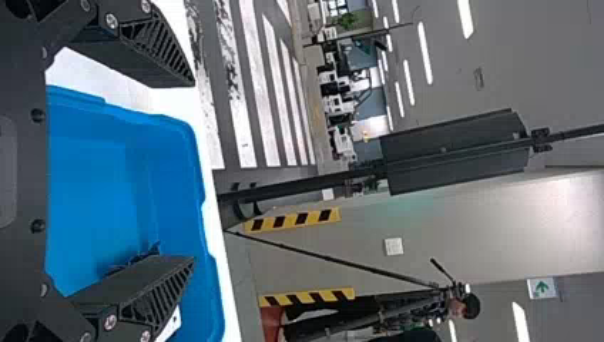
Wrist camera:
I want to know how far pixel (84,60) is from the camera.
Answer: around 0.39 meters
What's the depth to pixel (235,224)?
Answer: around 2.48 meters
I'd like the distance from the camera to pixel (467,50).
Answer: around 4.33 meters
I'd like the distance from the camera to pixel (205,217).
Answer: around 0.60 meters
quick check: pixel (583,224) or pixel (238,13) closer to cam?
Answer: pixel (583,224)
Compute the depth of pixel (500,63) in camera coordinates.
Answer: around 3.47 meters
